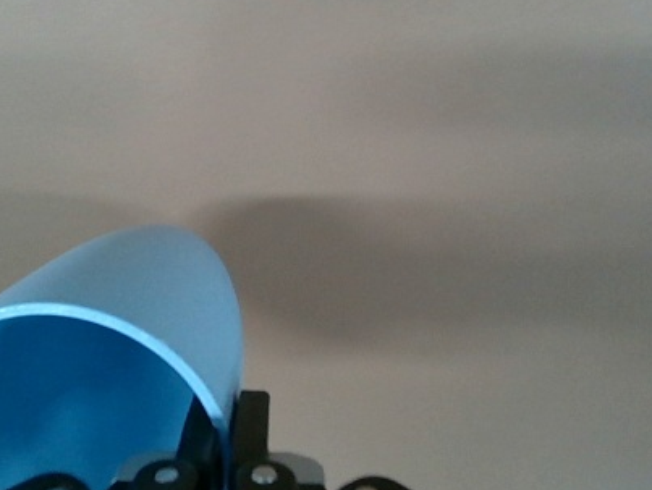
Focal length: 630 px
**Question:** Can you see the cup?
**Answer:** Yes.

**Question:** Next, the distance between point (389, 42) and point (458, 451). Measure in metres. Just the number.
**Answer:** 0.202

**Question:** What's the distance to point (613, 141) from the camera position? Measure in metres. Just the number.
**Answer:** 0.261

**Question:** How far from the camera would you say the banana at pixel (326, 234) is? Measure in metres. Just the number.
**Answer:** No banana in this image.

